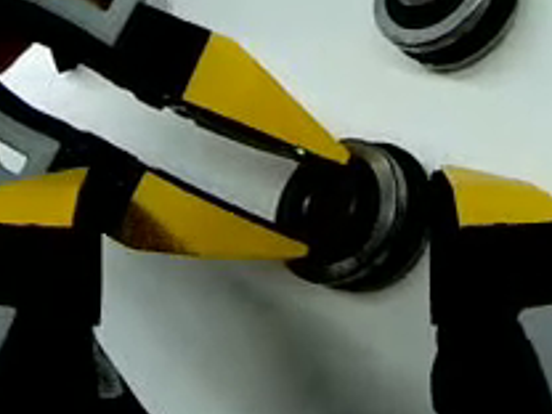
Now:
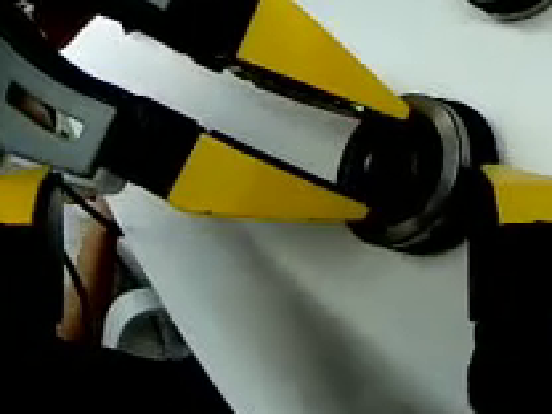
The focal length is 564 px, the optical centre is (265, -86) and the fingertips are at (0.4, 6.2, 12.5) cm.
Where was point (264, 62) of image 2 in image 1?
[207, 103]
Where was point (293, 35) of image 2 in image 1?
[237, 78]
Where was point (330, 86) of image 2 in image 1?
[271, 128]
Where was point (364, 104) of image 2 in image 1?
[304, 148]
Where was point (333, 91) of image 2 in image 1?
[273, 134]
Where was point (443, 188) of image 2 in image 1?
[381, 228]
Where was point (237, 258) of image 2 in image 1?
[177, 296]
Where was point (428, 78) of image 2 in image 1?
[366, 124]
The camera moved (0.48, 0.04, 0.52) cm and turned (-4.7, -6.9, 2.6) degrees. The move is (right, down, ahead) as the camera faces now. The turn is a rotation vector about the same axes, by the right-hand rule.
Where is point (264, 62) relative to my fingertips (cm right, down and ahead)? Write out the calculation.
In image 1: (207, 103)
Lens distortion: small
Without the rotation = (207, 103) rotated by (4.7, 6.9, -2.6) degrees = (283, 53)
Disparity in x = 283 - 264 = 19 px
Pixels from centre = 283 - 265 = 18 px
Depth = (focal length · move right - pixels from centre · move ahead) / disparity = (564 · 0.48 - 18 · 0.52) / 19 = (270.72 - 9.36) / 19 = 261.36 / 19 = 13.8 cm
Right of the camera = (x - centre x) · depth / focal length = (264 - 265) · 13.8 / 564 = 0.0 cm
Down from the camera = (y - centre y) · depth / focal length = (62 - (-86)) · 13.8 / 564 = 3.6 cm
From the fingertips = (right, down, depth) - fingertips = (0.0, 3.6, 13.8) - (0.4, 6.2, 12.5) = (-0.4, -2.6, 1.3) cm
Would closing now pinch that exact spot? no
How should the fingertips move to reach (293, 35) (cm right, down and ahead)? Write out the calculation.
In image 1: (237, 78)
Lens distortion: small
Without the rotation = (237, 78) rotated by (4.7, 6.9, -2.6) degrees = (311, 29)
Disparity in x = 311 - 293 = 18 px
Pixels from centre = 311 - 265 = 46 px
Depth = (focal length · move right - pixels from centre · move ahead) / disparity = (564 · 0.48 - 46 · 0.52) / 18 = (270.72 - 23.92) / 18 = 246.8 / 18 = 13.7 cm
Right of the camera = (x - centre x) · depth / focal length = (293 - 265) · 13.7 / 564 = 0.7 cm
Down from the camera = (y - centre y) · depth / focal length = (35 - (-86)) · 13.7 / 564 = 2.9 cm
From the fingertips = (right, down, depth) - fingertips = (0.7, 2.9, 13.7) - (0.4, 6.2, 12.5) = (0.3, -3.3, 1.2) cm
Would closing now pinch that exact spot? no
